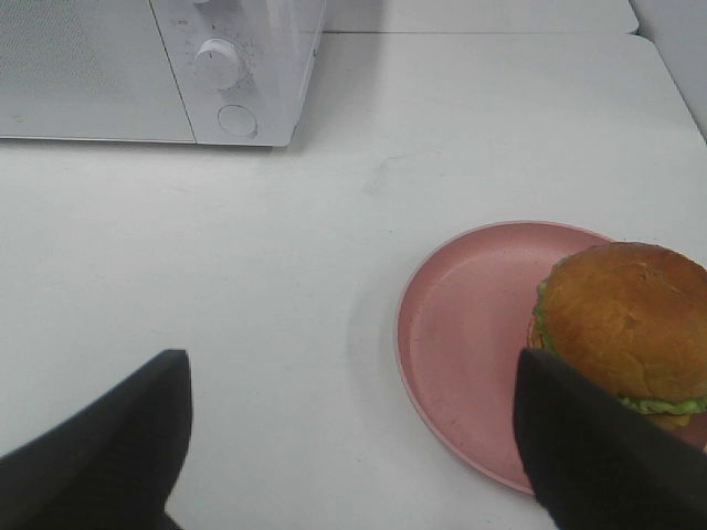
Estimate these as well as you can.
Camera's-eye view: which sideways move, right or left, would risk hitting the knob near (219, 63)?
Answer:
Left
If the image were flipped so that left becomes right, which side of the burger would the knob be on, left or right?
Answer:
Right
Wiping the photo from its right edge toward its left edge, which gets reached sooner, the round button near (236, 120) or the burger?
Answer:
The burger
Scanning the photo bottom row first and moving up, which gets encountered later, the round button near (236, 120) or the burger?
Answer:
The round button
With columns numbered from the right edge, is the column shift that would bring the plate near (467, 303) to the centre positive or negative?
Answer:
Positive
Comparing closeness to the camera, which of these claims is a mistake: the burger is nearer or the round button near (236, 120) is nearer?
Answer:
The round button is nearer
